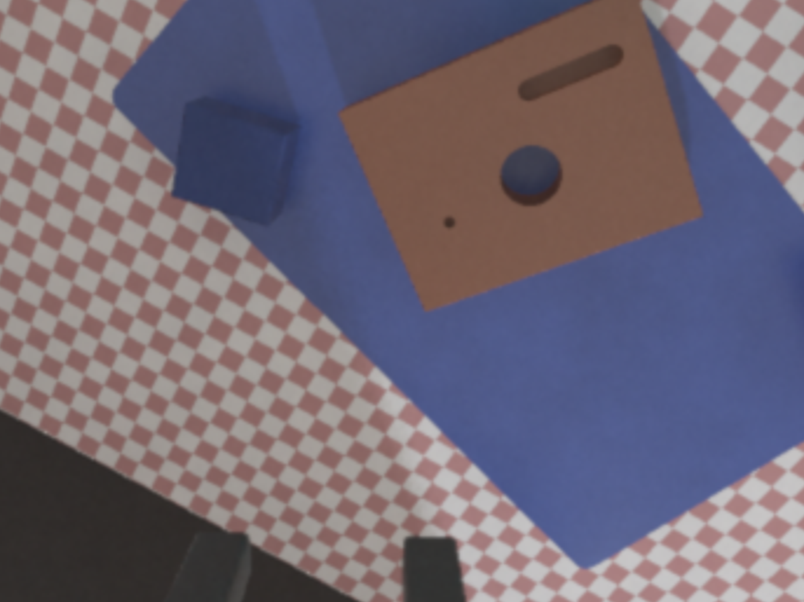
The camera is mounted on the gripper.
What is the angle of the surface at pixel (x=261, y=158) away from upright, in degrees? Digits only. 90
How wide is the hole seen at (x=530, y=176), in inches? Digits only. 1
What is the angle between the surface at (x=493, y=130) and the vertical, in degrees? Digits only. 90
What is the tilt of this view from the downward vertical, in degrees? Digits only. 23
